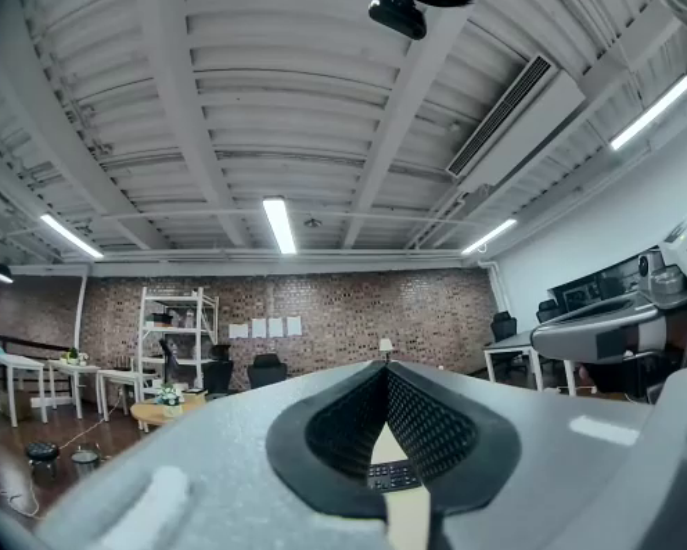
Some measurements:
- the spot at [220, 111] depth value: 1.37 metres
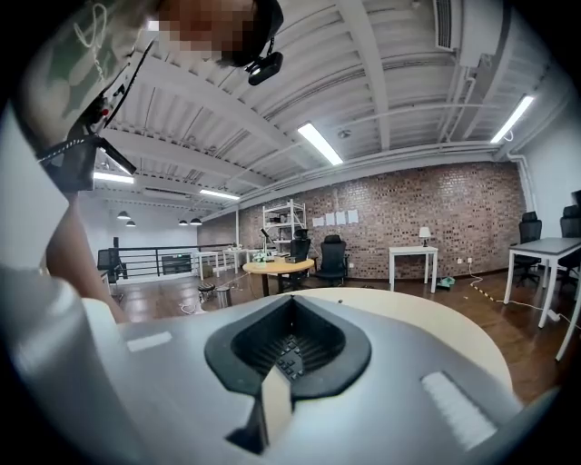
- the spot at [418, 227] depth value: 2.14 metres
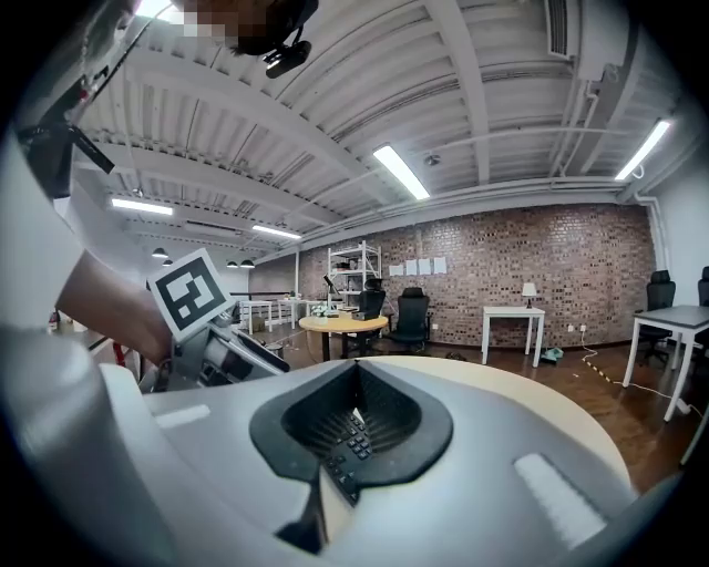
- the spot at [291, 204] depth value: 3.00 metres
